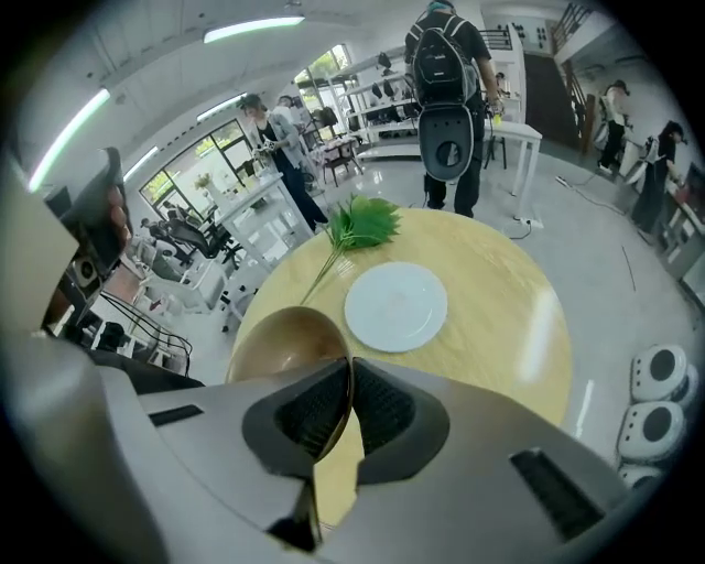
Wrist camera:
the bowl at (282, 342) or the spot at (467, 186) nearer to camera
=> the bowl at (282, 342)
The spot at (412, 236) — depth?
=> 32.0 centimetres
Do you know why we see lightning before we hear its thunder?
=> Light travels much faster through air than sound does.
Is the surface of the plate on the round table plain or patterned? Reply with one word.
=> Plain
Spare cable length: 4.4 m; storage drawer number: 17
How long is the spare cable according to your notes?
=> 4.4 m
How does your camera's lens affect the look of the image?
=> Strong fisheye distortion with dark corners
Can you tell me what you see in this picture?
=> A gripper reaches over a round yellowish table holding a bowl, a plate and a leafy green sprig, with several people standing in a bright workspace beyond.
